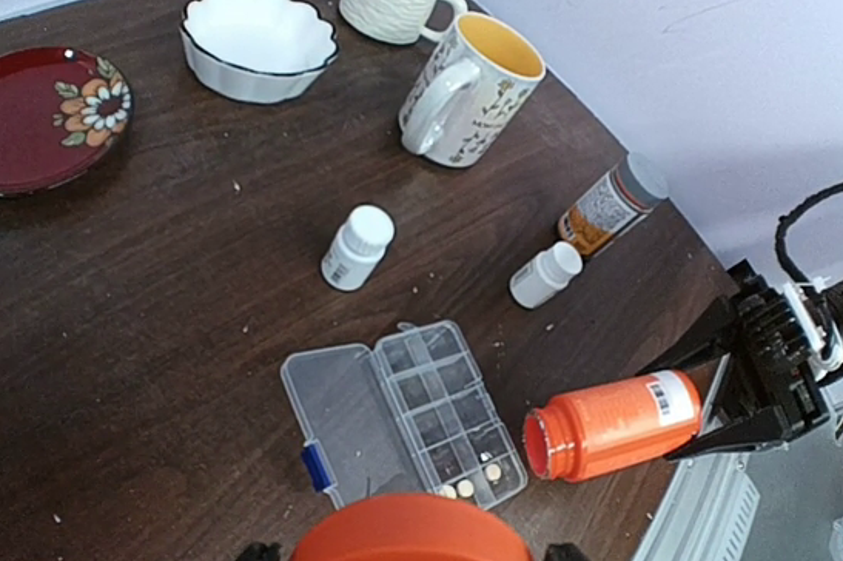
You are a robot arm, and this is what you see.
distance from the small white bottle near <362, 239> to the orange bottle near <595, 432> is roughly 17.6 cm
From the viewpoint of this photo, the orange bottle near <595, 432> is 26.9 cm away.
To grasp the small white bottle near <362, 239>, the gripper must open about 3.1 cm.
